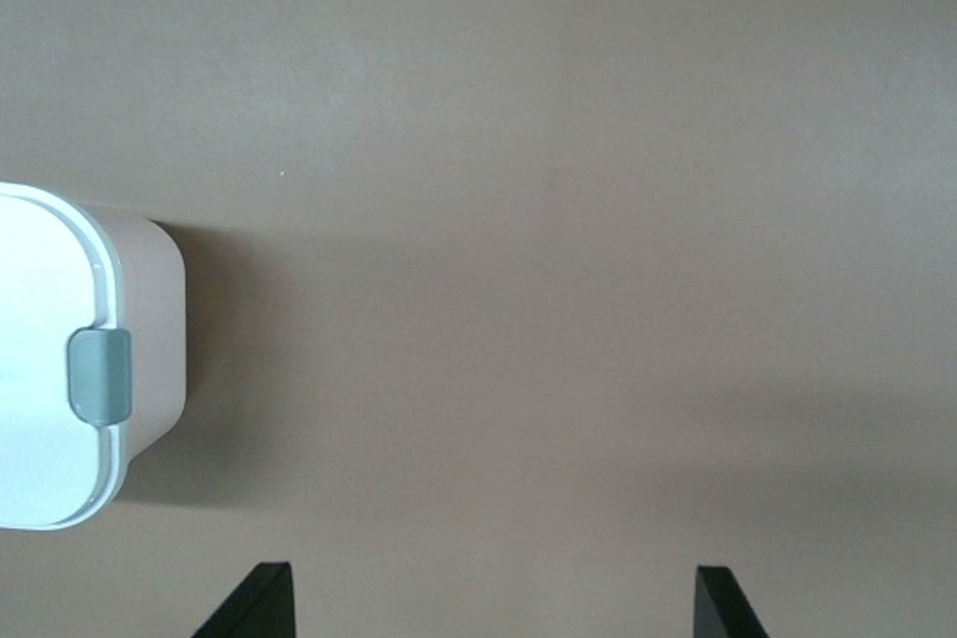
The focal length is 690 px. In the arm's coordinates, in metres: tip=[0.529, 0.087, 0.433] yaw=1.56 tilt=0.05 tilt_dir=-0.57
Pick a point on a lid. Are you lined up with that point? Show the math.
Lid: pixel (53, 341)
Spot straight below the gripper: (542, 325)
Gap right in the picture ≈ -0.303 m
Gap up in the picture ≈ 0.017 m (as if seen from straight overhead; perspective puts the point's pixel below the landing spot)
Picture right, in the arm's axes = (cos(yaw), sin(yaw)) = (cos(1.56), sin(1.56)) = (0.011, 1.000)
Picture up, in the arm's axes = (-sin(yaw), cos(yaw)) = (-1.000, 0.011)
Move = gap right × picture right + gap up × picture up = -0.303 × (0.011, 1.000) + 0.017 × (-1.000, 0.011) = (-0.020, -0.303) m
Target = tip + move = (0.529, 0.087) + (-0.020, -0.303) = (0.509, -0.216) m
Length of the move = √((-0.020)² + (-0.303)²) = 0.304 m
Lined up (within 0.02 m)? 0.304 ≥ 0.02, so no
